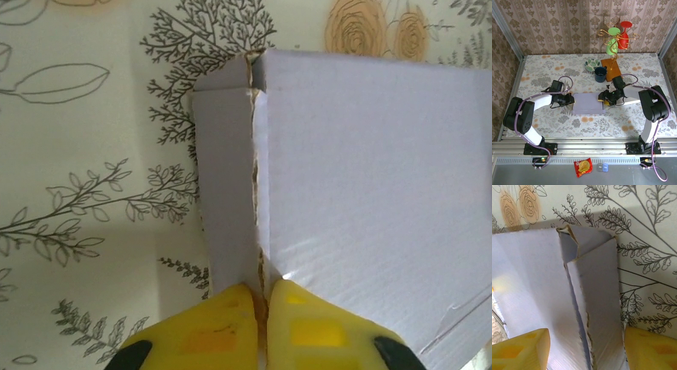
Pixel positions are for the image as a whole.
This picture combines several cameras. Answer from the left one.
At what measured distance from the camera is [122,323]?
10.0 cm

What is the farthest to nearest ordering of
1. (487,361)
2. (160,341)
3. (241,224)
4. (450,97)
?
(487,361), (450,97), (241,224), (160,341)

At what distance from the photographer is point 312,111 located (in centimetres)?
8.9

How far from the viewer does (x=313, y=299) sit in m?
0.080

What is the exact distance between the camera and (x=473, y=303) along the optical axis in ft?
0.634

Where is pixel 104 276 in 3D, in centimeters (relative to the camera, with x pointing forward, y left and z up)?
(9.4, 3.9, -2.5)

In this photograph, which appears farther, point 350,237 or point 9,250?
point 350,237

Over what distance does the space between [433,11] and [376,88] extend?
0.099 metres

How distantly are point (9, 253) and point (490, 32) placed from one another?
10.77 inches

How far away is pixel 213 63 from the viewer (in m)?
0.100

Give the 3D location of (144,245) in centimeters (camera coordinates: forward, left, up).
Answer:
(9.9, 3.0, -1.8)

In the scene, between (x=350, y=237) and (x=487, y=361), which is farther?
(x=487, y=361)

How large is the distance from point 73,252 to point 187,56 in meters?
0.062

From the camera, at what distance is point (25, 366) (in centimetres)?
8.7

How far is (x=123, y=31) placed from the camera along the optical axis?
0.084 m

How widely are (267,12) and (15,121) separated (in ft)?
0.260

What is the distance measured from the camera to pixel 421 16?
15.9 centimetres
